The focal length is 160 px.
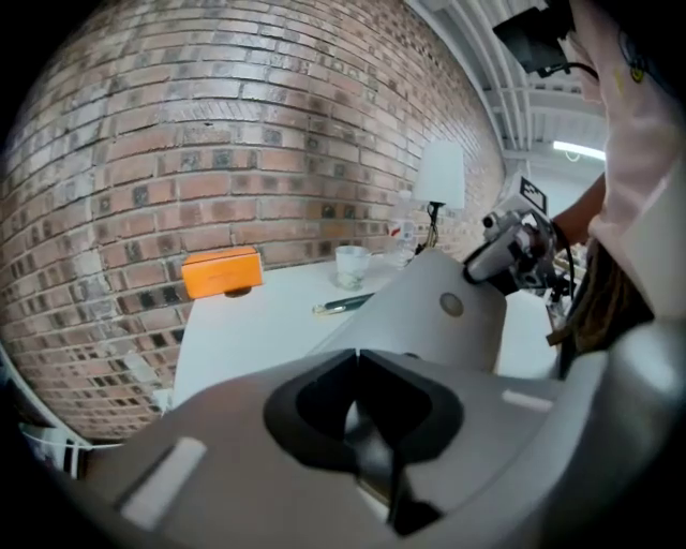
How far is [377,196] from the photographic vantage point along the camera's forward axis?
1.840ft

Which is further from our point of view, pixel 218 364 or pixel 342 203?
pixel 342 203

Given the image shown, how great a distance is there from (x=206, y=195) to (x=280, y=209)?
0.597ft

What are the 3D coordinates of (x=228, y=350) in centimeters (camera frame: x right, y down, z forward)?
(-15.6, 10.0, 16.7)

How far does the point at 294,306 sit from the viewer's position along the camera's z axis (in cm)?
27.6

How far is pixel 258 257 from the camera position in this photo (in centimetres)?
31.1

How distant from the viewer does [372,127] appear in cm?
44.0

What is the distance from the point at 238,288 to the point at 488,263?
16.50 inches

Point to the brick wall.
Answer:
(215,130)

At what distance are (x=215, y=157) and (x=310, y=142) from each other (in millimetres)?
240

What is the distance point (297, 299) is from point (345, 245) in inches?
11.95

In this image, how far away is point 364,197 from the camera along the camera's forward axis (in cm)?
53.0

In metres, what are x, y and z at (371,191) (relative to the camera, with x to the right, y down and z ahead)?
(0.076, -0.290, 0.535)

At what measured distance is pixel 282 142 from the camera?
1.057 feet

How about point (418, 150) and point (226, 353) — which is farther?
point (418, 150)

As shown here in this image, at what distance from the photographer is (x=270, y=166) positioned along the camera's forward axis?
332mm

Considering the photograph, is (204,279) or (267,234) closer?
(204,279)

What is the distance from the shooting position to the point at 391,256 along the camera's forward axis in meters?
0.44
